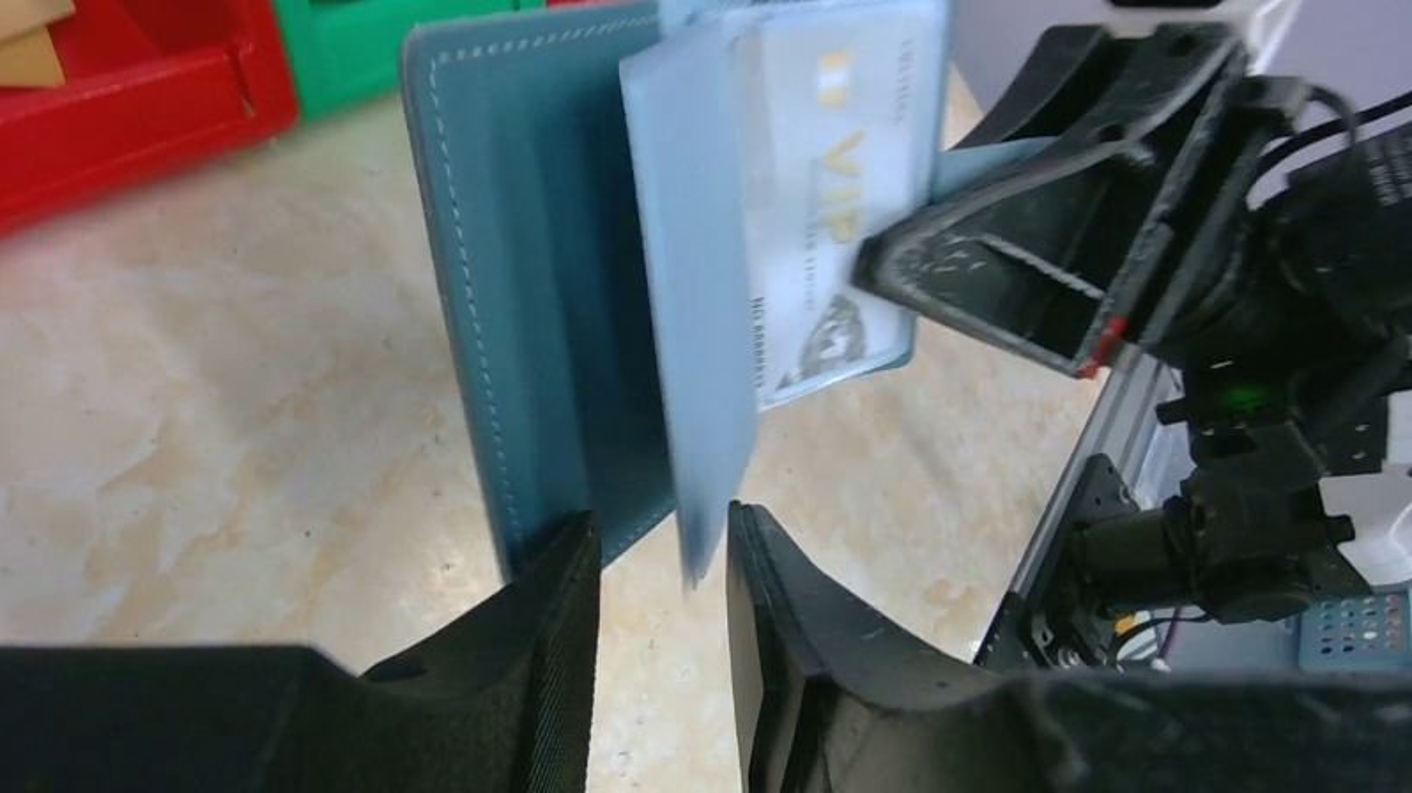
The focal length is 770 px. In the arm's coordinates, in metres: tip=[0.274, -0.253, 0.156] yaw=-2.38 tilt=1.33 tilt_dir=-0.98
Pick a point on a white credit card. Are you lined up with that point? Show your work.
White credit card: pixel (836, 92)
Spot straight below the gripper: (674, 524)
Offset right in the image: about 0.018 m
Offset up in the image: about 0.093 m
Image right, in the arm's axes = (cos(yaw), sin(yaw)) = (cos(-2.38), sin(-2.38)) = (-0.724, -0.690)
Image up, in the arm's axes = (-sin(yaw), cos(yaw)) = (0.690, -0.724)
Move = offset right * image right + offset up * image up = 0.018 * (-0.724, -0.690) + 0.093 * (0.690, -0.724) = (0.051, -0.080) m
New position = tip + move = (0.274, -0.253) + (0.051, -0.080) = (0.325, -0.333) m
Distance to move = sqrt(0.051^2 + (-0.080)^2) = 0.095 m
Lined up (within 0.02 m)? 0.095 >= 0.02, so no
